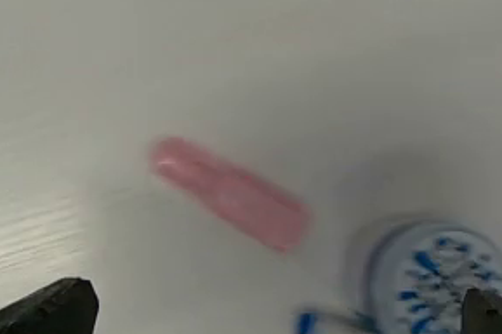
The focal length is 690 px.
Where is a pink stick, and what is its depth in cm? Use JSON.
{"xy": [231, 193], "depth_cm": 34.6}
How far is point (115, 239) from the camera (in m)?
0.345
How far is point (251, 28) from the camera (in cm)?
35.4
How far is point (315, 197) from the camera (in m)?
0.364
